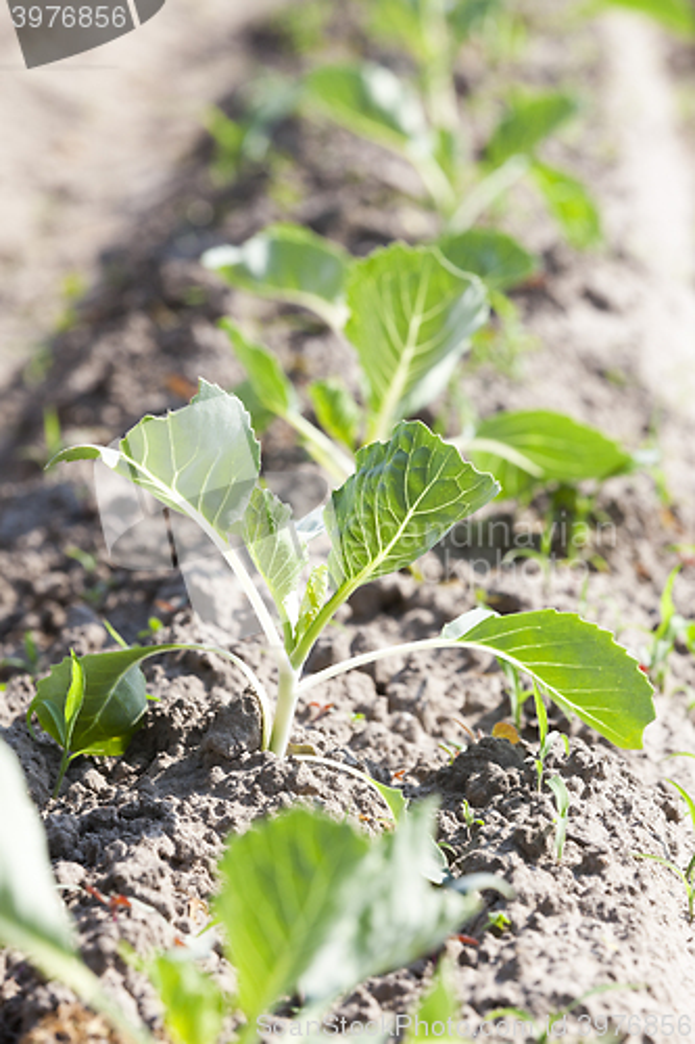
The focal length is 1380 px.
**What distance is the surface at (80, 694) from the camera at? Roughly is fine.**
21in

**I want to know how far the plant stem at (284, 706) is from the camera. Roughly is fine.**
21in

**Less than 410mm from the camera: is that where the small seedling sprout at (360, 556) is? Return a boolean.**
false

